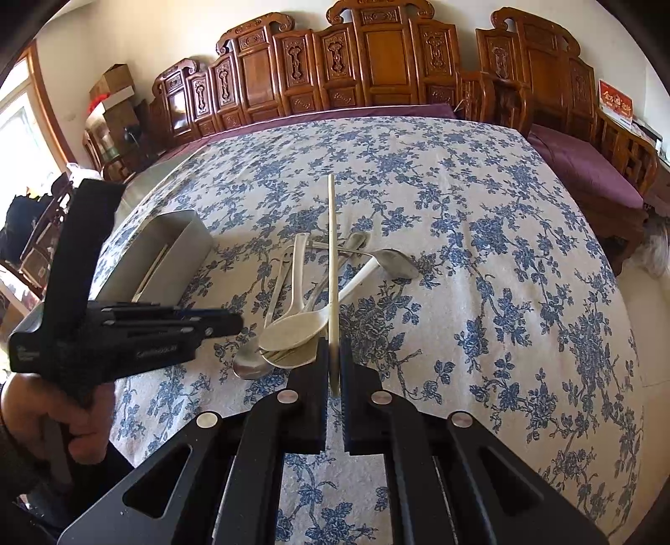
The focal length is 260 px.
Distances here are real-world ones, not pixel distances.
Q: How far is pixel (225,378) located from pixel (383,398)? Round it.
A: Pixel (225,378) and pixel (383,398) are 18 centimeters apart.
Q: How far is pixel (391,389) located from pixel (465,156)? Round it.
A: Pixel (391,389) and pixel (465,156) are 41 centimeters apart.
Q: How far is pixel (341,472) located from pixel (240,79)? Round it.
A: Pixel (341,472) and pixel (240,79) are 169 centimeters apart.
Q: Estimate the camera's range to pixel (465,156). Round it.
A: The distance from the camera to pixel (465,156) is 37 centimeters.
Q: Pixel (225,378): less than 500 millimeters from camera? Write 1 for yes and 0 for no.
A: 1
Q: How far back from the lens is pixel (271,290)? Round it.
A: From the lens, pixel (271,290) is about 26 centimeters away.
